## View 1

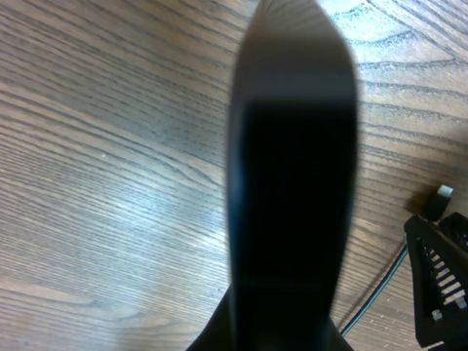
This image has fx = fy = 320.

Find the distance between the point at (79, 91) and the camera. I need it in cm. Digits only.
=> 18.8
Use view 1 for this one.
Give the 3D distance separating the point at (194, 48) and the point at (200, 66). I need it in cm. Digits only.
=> 1.0
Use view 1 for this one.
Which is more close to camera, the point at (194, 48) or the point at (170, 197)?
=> point at (194, 48)
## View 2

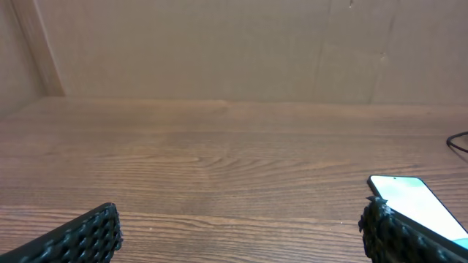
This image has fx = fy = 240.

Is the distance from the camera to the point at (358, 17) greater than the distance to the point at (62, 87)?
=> nope
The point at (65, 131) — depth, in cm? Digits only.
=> 47.6
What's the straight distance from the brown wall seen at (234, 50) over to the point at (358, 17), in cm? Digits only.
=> 27.8
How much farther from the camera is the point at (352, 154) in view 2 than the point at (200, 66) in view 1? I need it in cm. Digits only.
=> 22.8
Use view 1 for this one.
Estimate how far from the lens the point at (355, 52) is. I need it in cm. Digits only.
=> 17.1
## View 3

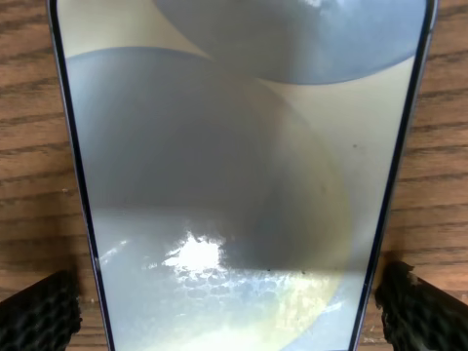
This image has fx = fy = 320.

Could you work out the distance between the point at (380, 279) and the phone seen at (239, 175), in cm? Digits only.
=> 5.5
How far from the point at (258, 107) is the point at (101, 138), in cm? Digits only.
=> 3.7
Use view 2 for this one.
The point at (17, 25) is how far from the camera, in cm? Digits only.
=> 53.8
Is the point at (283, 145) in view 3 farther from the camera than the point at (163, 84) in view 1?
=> nope
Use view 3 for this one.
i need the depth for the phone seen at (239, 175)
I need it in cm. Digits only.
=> 7.6
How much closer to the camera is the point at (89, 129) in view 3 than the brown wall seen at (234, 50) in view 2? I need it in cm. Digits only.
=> 47.8
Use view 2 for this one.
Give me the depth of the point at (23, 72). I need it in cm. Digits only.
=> 56.5
